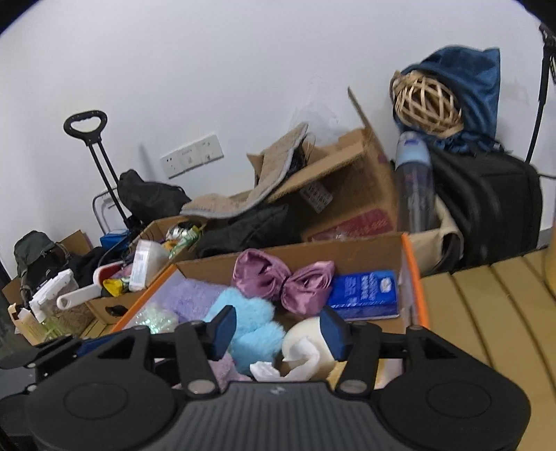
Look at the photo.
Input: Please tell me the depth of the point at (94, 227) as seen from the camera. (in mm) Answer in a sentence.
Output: The z-distance from the camera to the point at (94, 227) is 1094mm.
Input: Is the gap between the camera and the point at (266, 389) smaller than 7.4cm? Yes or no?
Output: Yes
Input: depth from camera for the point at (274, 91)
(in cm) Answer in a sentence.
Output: The estimated depth of the point at (274, 91) from the camera is 68.4cm.
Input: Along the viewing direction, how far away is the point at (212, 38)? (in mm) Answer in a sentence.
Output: The distance between the lens and the point at (212, 38) is 607mm.
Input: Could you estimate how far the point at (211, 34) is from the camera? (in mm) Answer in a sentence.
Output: The distance between the lens and the point at (211, 34) is 599mm.
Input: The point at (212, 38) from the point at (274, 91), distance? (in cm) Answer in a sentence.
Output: The estimated distance from the point at (274, 91) to the point at (212, 38) is 29.6cm.
